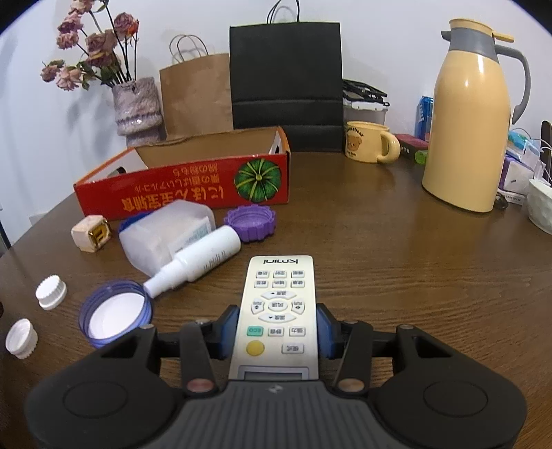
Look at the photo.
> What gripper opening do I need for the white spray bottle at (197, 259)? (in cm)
about 2.9 cm
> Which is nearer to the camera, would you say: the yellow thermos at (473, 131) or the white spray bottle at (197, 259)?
the white spray bottle
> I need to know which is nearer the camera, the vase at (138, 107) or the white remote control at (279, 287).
the white remote control
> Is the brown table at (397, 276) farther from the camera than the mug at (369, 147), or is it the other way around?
the mug
